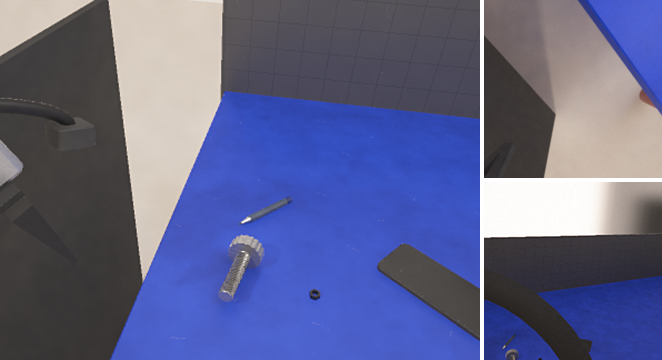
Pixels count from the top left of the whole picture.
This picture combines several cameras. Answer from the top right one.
| pixel (507, 42) vs pixel (655, 88) farther | Pixel (507, 42). |
| pixel (545, 161) vs pixel (567, 153) farther | Pixel (567, 153). |
| pixel (520, 147) vs pixel (638, 42) farther | Pixel (520, 147). |
| est. distance pixel (545, 161) to pixel (520, 147) | 0.10 metres. |
| depth of pixel (643, 123) | 1.06 metres. |
| range pixel (638, 42) to pixel (567, 153) | 0.97 metres. |
